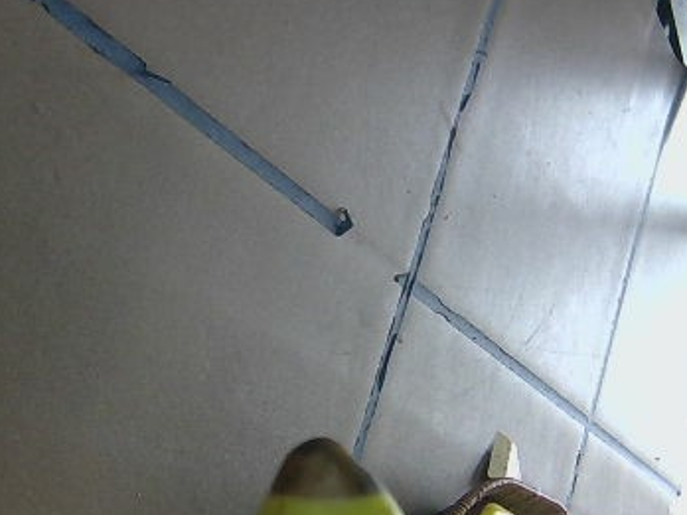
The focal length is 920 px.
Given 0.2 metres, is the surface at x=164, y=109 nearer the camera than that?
No.
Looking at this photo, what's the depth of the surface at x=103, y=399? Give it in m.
0.407
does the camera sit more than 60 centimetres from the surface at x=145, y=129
No.
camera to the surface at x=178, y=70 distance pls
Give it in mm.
427
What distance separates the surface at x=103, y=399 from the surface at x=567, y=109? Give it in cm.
53.1
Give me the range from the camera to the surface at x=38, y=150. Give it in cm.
36.5
